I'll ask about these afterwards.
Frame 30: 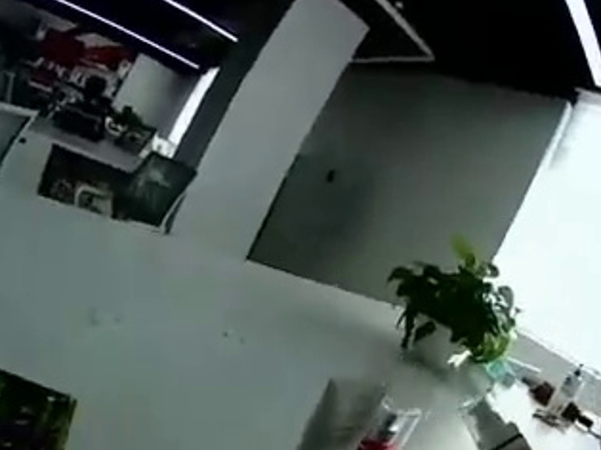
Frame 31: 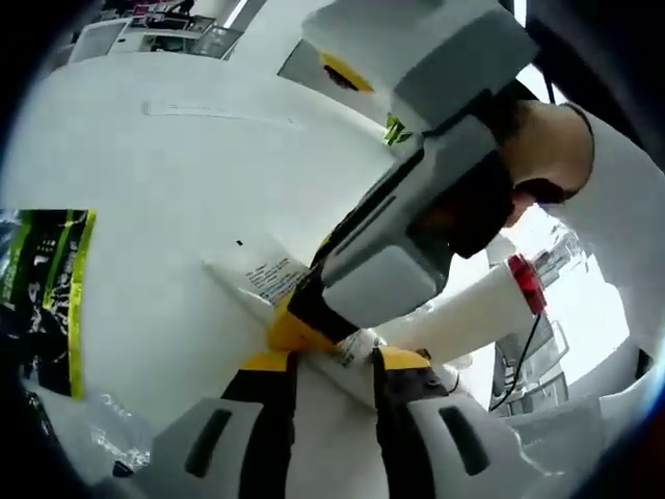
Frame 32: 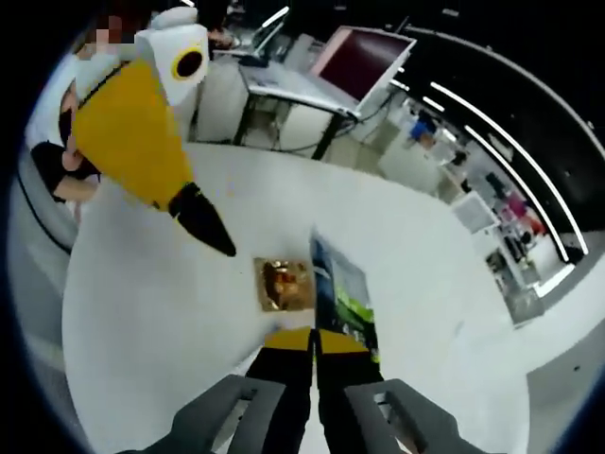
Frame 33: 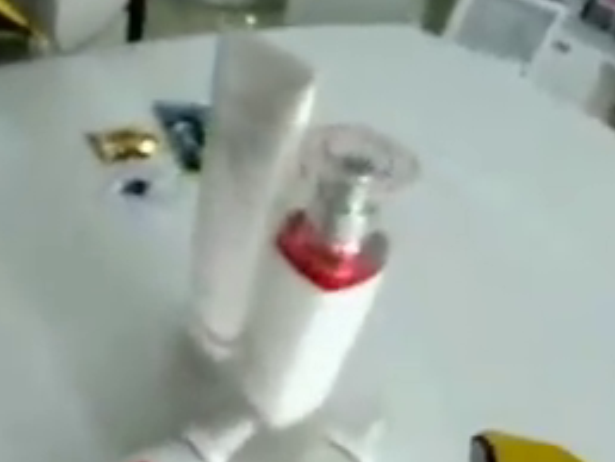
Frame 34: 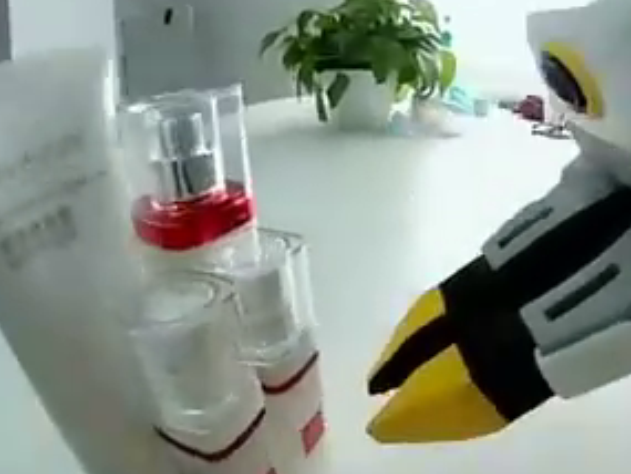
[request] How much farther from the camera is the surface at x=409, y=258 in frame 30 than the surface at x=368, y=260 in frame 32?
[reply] 264cm
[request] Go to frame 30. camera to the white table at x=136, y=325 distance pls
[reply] 55cm
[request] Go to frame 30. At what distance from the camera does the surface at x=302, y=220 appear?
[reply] 390cm
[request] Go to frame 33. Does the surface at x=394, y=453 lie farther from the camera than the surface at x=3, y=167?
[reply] no
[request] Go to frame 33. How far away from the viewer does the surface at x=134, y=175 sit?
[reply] 42cm
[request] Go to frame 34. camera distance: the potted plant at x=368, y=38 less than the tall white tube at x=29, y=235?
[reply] no
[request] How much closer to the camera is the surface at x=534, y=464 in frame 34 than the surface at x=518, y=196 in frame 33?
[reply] 37cm
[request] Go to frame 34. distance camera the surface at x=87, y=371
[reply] 12cm
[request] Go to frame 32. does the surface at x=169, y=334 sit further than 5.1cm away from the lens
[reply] yes
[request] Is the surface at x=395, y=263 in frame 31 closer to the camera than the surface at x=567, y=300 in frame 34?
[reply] yes
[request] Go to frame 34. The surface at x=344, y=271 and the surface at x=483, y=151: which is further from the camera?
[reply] the surface at x=483, y=151
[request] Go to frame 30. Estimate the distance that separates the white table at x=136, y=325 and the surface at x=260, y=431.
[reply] 25cm
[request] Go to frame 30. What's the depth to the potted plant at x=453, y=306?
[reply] 101cm
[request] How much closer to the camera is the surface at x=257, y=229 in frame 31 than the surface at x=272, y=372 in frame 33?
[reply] 6cm
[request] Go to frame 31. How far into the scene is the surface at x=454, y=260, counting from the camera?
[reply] 43cm
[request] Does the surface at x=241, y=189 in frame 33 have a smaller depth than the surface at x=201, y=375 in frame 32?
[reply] no
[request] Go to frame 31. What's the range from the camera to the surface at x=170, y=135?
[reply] 16cm
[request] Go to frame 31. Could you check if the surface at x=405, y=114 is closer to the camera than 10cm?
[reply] yes
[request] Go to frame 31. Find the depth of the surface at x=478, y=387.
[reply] 21cm
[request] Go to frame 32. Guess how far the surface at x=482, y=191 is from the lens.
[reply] 298cm
